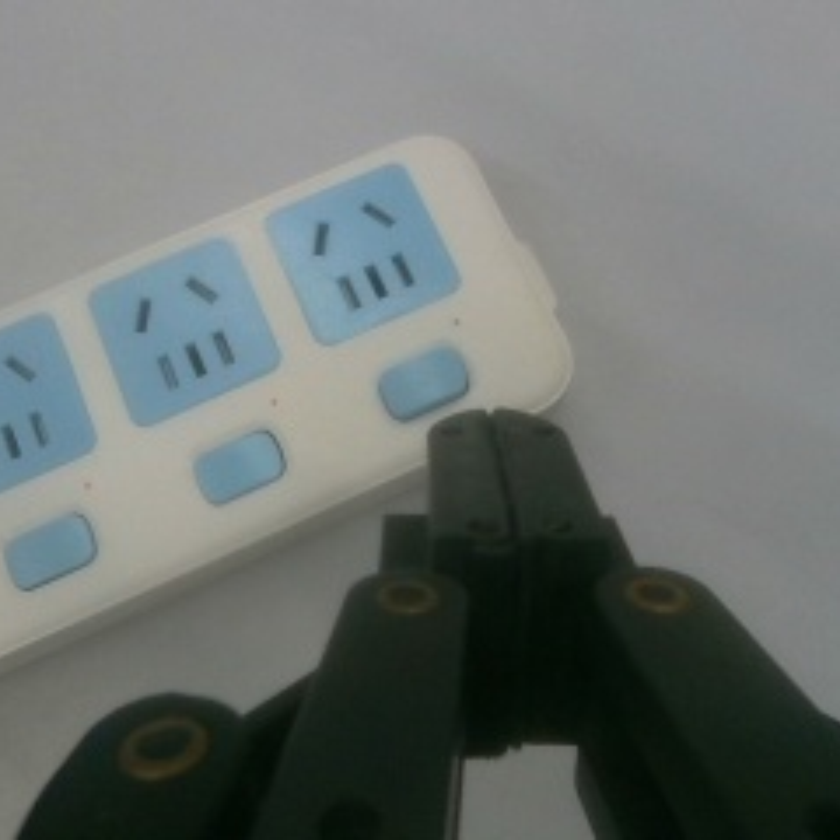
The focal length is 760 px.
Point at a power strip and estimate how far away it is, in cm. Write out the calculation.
Position in the image: (92, 446)
Opposite edges: (95, 269), (223, 565)
Span in pixels = √((223 − 95)² + (565 − 269)²) = 322 px
True span ≈ 7.1 cm
Distance from the camera = focal length × true span / span in pixels = 760 × 7.1 / 322 = 16.8 cm
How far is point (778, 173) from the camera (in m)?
0.202
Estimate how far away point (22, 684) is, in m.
0.178
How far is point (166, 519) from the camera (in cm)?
15.6
